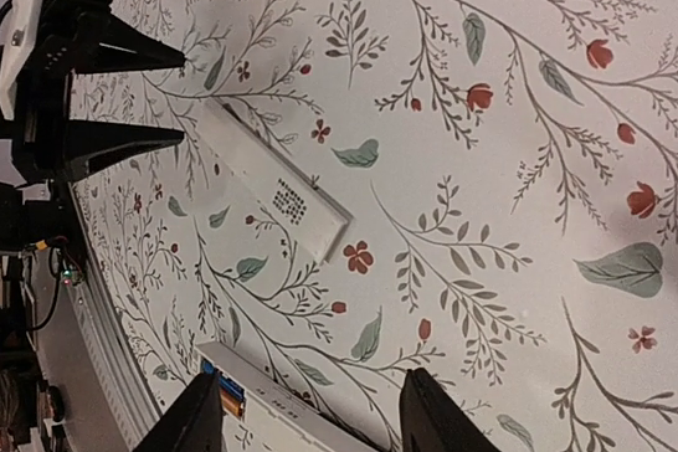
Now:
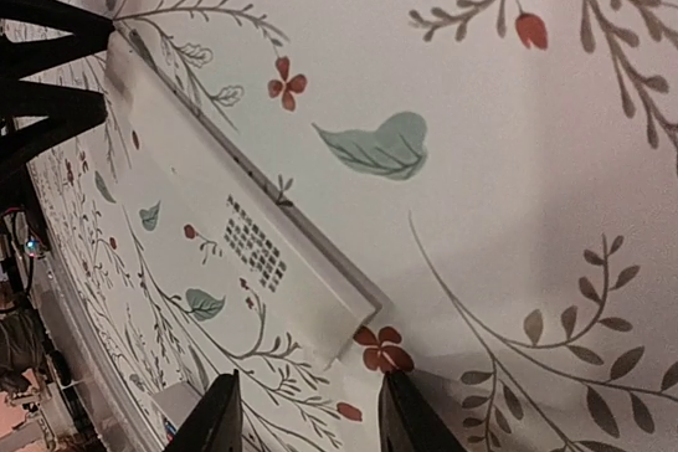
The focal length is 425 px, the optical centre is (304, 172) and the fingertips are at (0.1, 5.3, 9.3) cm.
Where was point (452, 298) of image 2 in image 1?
[388, 216]
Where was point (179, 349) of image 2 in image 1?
[219, 315]
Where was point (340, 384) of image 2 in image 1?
[335, 289]
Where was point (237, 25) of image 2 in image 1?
[298, 104]
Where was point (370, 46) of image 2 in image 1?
[358, 114]
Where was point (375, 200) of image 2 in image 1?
[357, 178]
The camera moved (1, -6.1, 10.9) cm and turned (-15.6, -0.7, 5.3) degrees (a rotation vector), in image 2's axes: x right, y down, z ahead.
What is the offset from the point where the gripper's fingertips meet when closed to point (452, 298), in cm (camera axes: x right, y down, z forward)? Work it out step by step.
In image 1: (388, 216)
Lens distortion: significant, but it mostly cancels in the depth
With the camera's turn undone = (388, 216) rotated by (15.6, 0.7, -5.3) degrees = (393, 91)
Disparity in y = 91 − 298 = -207 px
Pixels from centre = 91 − 172 = -81 px
Depth = (focal length × move down − pixels from centre × move ahead) / disparity = (425 × (-6.1) − (-81) × 10.9) / (-207) = (-2592.5 − (-882.9)) / (-207) = -1709.6 / (-207) = 8.3 cm
Right of the camera ≈ 3.1 cm
Down from the camera ≈ 2.6 cm
Offset = (right, down, depth) − fingertips = (3.1, 2.6, 8.3) − (0.1, 5.3, 9.3) = (3.0, -2.7, -1.0) cm
Between the fingers? no
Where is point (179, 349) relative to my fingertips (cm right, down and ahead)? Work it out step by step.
In image 1: (219, 315)
Lens distortion: significant, but it mostly cancels in the depth
With the camera's turn undone = (219, 315) rotated by (15.6, 0.7, -5.3) degrees = (236, 201)
Disparity in y = 201 − 349 = -148 px
Pixels from centre = 201 − 172 = 29 px
Depth = (focal length × move down − pixels from centre × move ahead) / disparity = (425 × (-6.1) − 29 × 10.9) / (-148) = (-2592.5 − 316.1) / (-148) = -2908.6 / (-148) = 19.7 cm
Right of the camera ≈ -6.4 cm
Down from the camera ≈ 9.0 cm
Offset = (right, down, depth) − fingertips = (-6.4, 9.0, 19.7) − (0.1, 5.3, 9.3) = (-6.5, 3.7, 10.4) cm
Between the fingers? no
